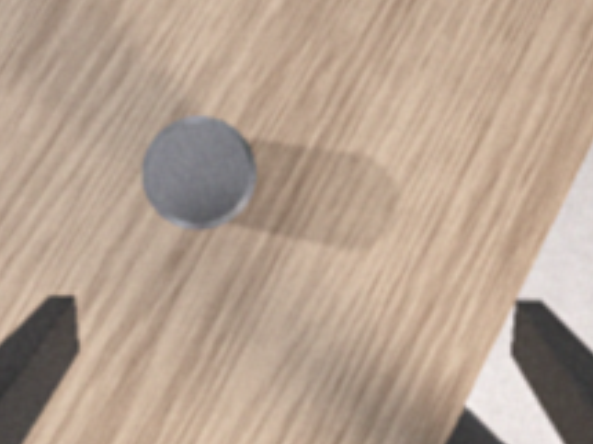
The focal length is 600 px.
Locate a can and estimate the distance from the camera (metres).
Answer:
[199, 172], 0.341 metres

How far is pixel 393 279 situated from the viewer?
0.482m

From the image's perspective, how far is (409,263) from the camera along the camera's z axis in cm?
48.3

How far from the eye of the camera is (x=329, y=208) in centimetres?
47.3

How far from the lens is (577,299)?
125.9 centimetres
